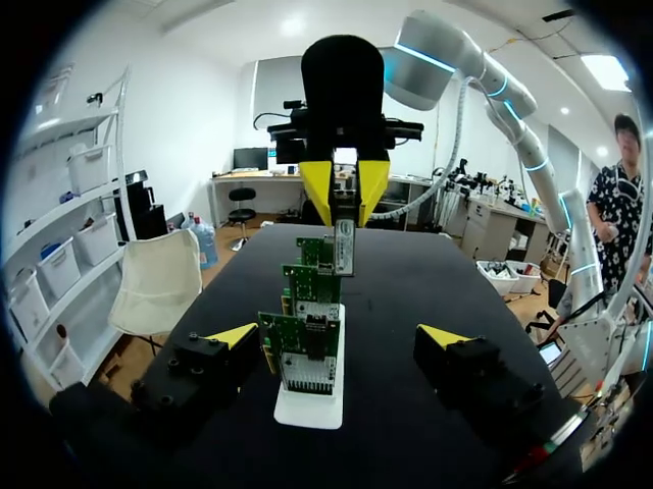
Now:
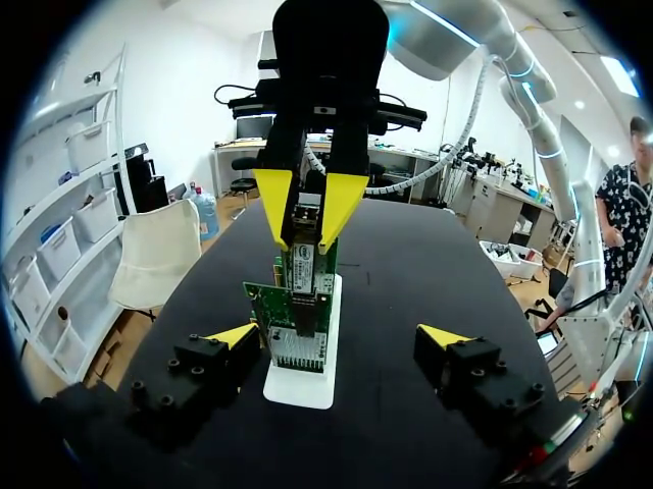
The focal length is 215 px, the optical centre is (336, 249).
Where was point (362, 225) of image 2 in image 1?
[361, 254]
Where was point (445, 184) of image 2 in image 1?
[439, 208]
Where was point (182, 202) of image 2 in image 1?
[181, 231]
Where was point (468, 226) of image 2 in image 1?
[465, 248]
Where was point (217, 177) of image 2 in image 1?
[215, 208]
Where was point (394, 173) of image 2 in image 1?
[389, 200]
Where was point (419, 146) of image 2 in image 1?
[412, 171]
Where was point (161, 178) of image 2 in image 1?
[160, 207]
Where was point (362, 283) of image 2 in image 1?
[364, 310]
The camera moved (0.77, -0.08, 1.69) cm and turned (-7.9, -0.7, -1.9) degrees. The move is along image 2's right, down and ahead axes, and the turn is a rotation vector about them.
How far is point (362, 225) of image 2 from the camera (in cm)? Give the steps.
In image 1: (361, 254)
Lens distortion: small
Corrected for the turn = (361, 254) rotated by (7.9, 0.7, 1.9) degrees = (364, 225)
Disparity in x = 364 - 362 = 2 px, too small to triangulate
Depth ≈ 55.7 cm
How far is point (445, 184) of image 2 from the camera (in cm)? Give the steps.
In image 1: (439, 208)
Lens distortion: too large to triangulate
Depth ≈ 239.8 cm
